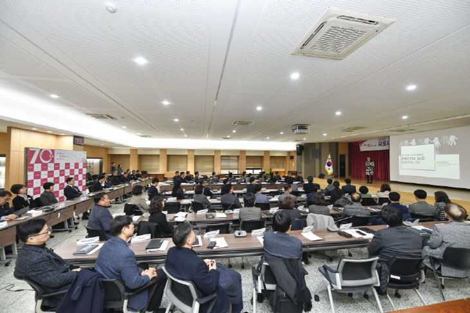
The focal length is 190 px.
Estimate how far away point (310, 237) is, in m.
2.870
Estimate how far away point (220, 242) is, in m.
2.629
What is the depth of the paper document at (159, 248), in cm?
245.9
